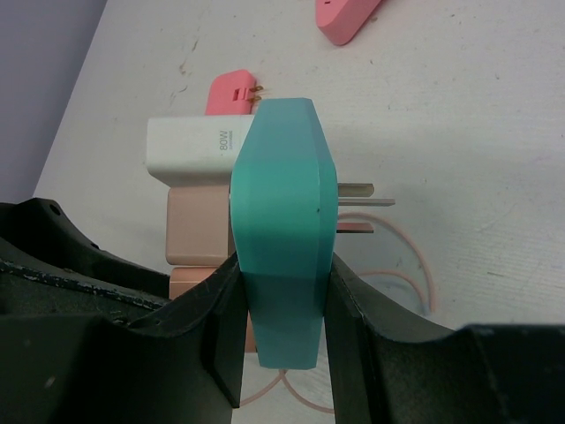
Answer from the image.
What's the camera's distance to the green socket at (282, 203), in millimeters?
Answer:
101 mm
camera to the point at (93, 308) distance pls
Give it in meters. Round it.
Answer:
0.13 m
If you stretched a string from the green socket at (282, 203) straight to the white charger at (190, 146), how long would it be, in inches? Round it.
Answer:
4 in
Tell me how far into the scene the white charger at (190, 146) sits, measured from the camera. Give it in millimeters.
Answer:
170 mm
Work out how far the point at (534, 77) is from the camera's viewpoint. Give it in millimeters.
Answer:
244 mm
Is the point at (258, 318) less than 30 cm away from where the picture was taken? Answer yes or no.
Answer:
Yes
